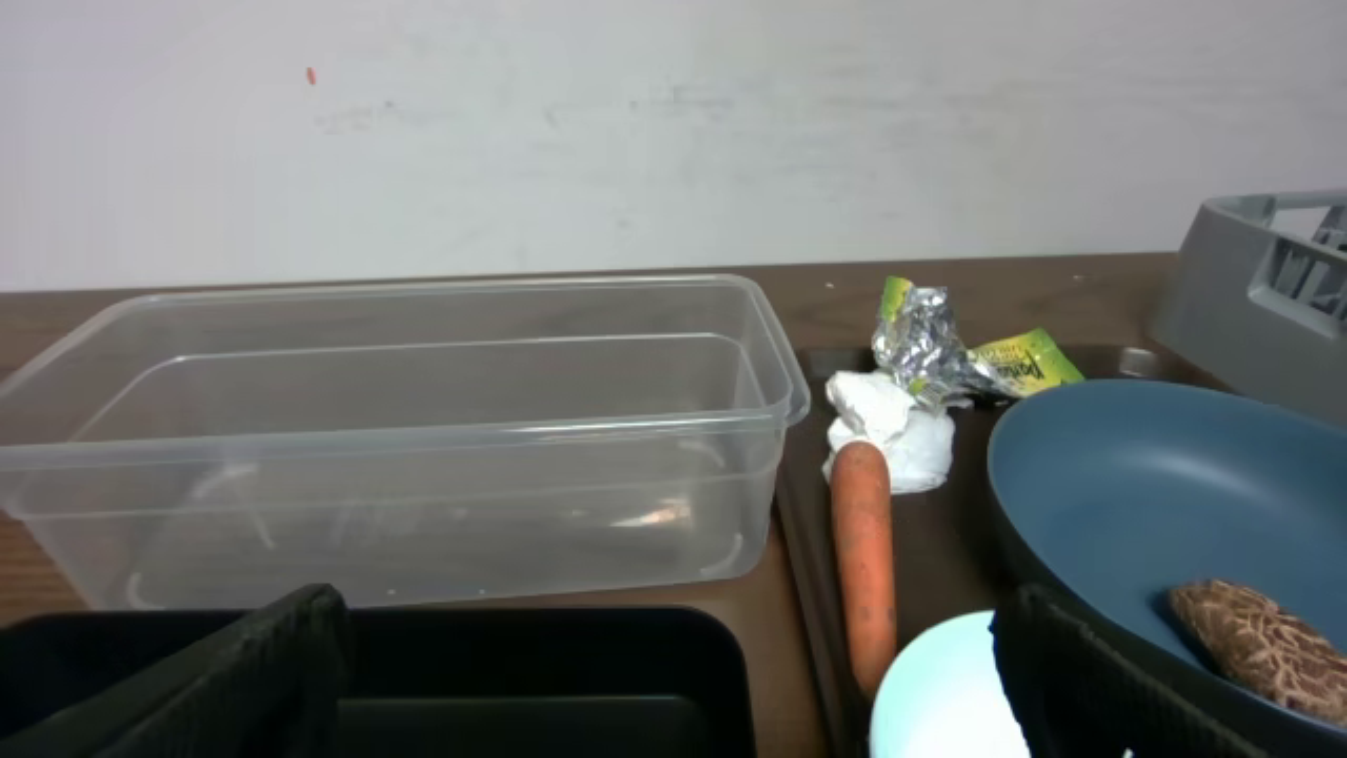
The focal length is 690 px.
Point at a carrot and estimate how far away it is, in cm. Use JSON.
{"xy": [863, 519], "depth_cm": 30.9}
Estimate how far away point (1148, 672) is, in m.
0.068
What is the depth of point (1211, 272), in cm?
46.2
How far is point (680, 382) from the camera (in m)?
0.378
